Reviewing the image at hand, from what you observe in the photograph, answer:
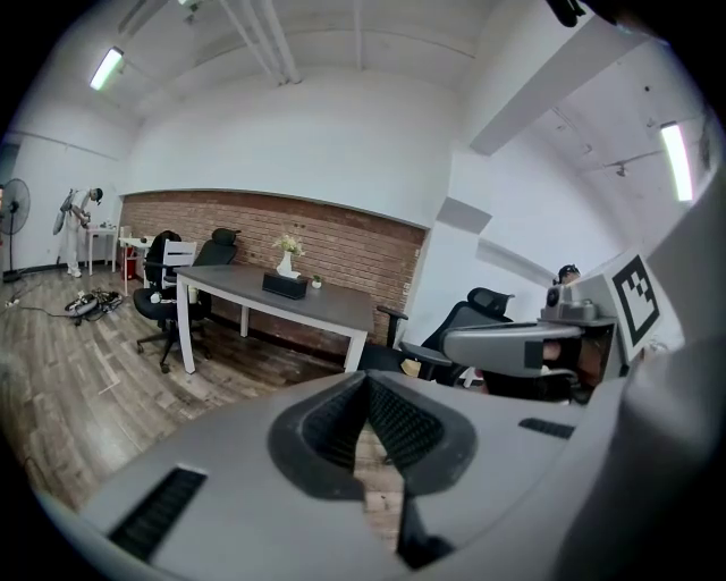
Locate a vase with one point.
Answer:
[285, 263]

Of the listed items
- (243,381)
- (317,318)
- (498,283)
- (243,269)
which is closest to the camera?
(317,318)

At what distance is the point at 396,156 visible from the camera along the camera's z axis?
1215 mm

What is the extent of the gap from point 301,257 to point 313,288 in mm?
490

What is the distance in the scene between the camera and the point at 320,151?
1213 millimetres

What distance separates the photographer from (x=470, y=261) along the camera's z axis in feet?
4.190

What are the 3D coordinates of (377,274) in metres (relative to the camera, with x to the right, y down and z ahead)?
(0.117, -0.142, 1.504)

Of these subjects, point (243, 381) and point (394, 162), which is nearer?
point (243, 381)

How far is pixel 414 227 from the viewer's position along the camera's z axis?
4.730 feet

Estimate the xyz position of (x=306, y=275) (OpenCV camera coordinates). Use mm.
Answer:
(-519, -136, 1507)

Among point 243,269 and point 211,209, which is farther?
point 211,209

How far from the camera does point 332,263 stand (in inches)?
58.77

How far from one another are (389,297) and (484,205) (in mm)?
1091

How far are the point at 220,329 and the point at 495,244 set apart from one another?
2791 mm

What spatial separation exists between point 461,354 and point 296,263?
61.70 inches

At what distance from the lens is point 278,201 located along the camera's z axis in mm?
1404

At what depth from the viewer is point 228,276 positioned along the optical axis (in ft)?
2.948

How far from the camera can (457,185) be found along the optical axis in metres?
1.046
